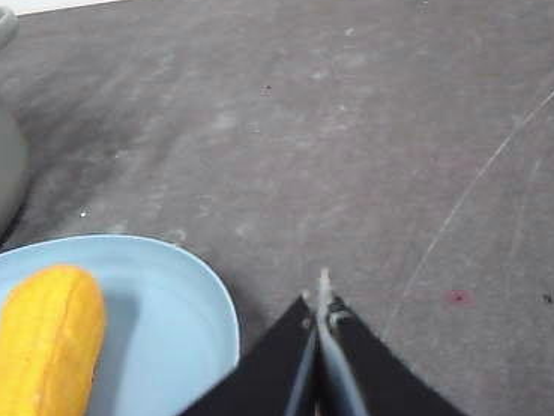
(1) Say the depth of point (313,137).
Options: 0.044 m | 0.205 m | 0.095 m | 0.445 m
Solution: 0.445 m
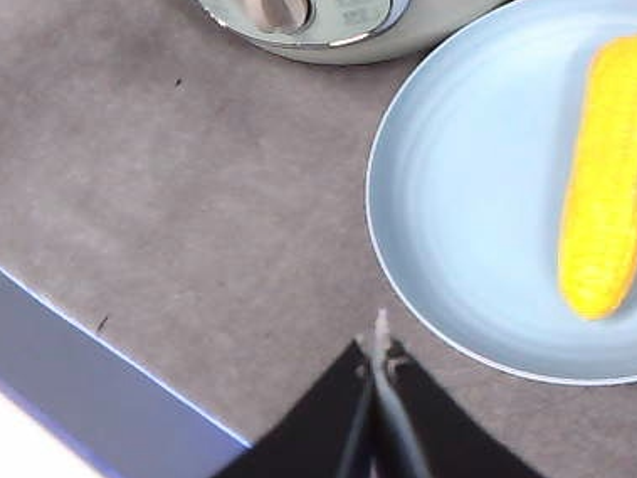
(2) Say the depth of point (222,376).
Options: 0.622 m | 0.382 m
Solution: 0.382 m
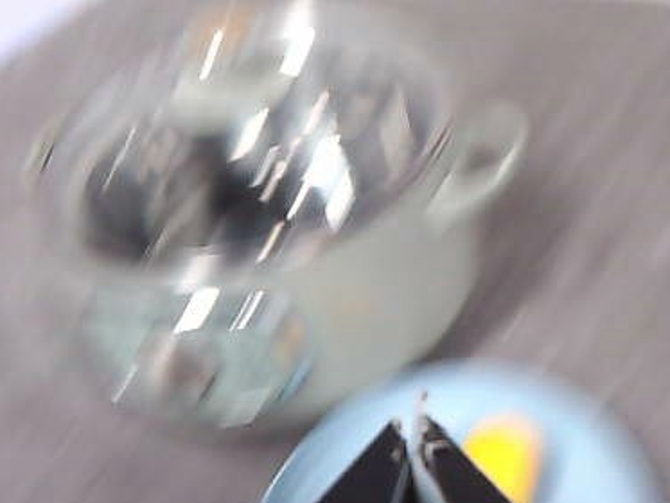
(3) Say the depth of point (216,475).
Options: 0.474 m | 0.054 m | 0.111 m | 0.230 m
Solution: 0.474 m
